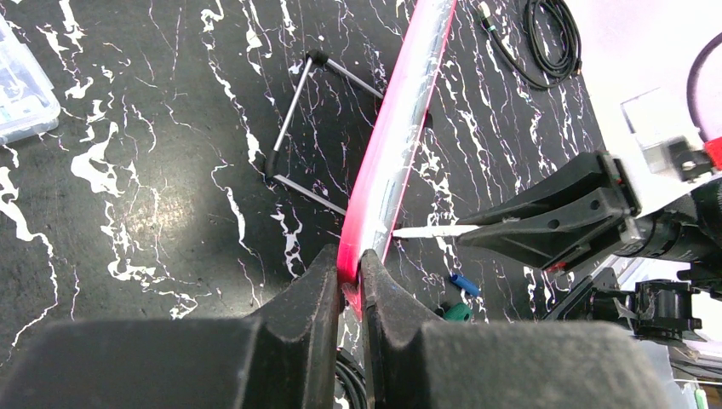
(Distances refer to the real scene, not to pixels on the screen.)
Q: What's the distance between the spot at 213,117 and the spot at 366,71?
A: 192 mm.
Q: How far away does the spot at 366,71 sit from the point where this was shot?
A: 432 mm.
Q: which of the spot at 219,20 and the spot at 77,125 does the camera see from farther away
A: The spot at 219,20.
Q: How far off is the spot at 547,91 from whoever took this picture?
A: 654 mm.
